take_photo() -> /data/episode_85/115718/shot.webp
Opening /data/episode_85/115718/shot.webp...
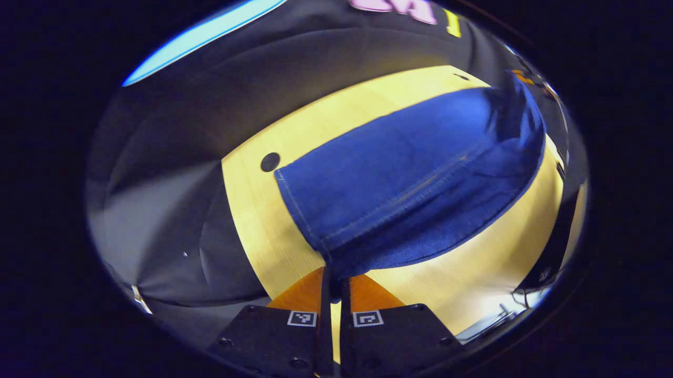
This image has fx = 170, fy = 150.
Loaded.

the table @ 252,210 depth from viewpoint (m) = 0.299
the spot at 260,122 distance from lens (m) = 0.367
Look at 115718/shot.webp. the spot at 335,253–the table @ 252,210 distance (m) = 0.186
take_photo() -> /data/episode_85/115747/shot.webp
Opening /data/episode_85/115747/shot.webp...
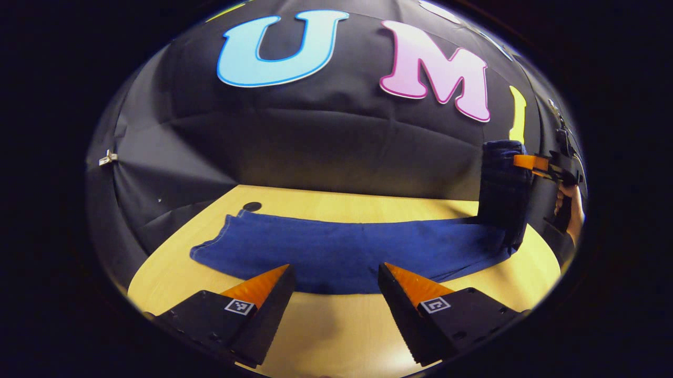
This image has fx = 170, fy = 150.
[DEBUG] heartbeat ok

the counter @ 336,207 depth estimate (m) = 0.433
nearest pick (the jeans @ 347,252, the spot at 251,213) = jeans @ 347,252
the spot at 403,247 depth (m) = 0.287
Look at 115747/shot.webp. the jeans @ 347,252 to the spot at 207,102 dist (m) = 0.529
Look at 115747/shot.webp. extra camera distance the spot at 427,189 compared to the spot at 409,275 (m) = 0.349
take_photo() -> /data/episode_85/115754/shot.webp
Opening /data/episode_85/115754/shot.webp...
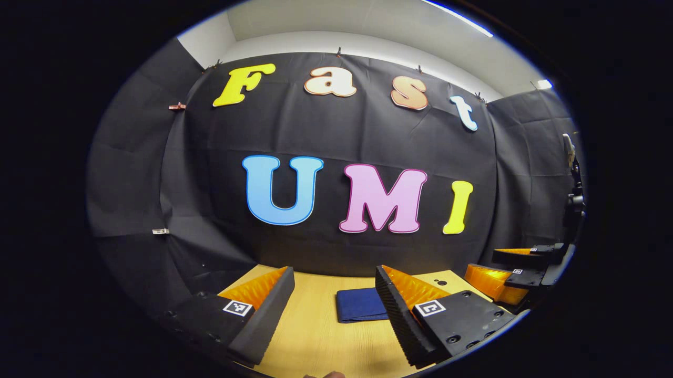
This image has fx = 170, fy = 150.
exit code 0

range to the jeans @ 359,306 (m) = 0.494
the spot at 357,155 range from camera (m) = 0.631
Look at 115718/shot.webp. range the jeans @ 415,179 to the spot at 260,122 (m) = 0.387
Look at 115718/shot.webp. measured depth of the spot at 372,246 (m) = 0.220
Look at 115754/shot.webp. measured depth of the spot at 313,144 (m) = 0.635
